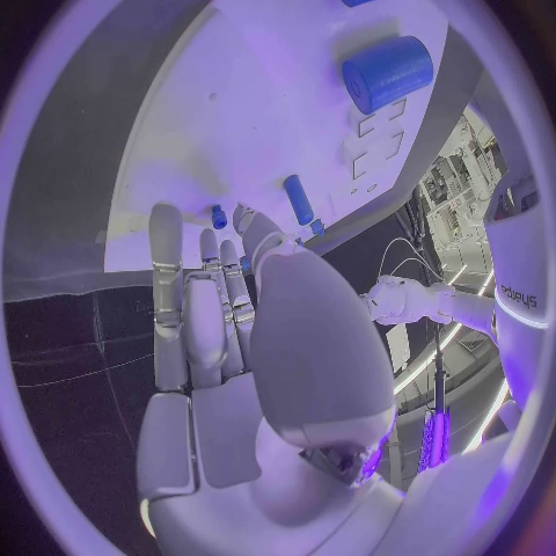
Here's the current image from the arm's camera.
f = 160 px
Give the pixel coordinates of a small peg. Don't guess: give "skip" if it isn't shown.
column 219, row 216
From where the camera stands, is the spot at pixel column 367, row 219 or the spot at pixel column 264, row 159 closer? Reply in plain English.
In the comparison between the spot at pixel column 367, row 219 and the spot at pixel column 264, row 159, the closer to the camera is the spot at pixel column 264, row 159.
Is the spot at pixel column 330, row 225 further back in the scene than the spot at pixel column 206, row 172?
Yes.
